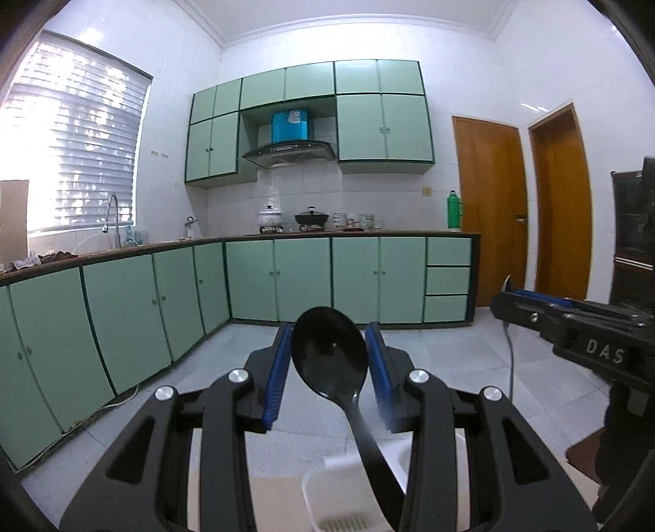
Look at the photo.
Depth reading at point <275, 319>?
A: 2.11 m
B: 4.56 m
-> A
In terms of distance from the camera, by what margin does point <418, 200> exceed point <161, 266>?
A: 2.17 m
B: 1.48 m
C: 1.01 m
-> C
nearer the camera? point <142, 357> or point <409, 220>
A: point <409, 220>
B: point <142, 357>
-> B
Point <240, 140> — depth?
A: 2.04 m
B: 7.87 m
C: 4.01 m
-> A
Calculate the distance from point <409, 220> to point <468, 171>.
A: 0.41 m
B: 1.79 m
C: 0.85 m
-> C
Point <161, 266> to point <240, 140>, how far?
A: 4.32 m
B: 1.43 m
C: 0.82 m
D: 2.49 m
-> B
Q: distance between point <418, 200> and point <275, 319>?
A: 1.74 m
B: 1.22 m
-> A
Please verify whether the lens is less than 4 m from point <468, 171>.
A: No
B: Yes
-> B
